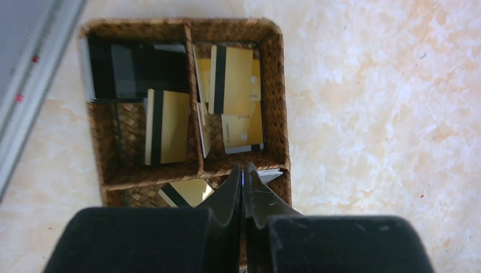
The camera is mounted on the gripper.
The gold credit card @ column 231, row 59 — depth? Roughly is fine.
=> Estimated at 314 mm.
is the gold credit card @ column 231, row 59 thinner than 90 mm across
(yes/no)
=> yes
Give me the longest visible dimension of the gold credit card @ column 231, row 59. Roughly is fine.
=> 85 mm or so.
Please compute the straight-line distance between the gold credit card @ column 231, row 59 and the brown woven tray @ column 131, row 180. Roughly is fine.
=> It comes to 185 mm.
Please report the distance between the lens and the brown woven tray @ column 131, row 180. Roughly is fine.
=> Around 241 mm.
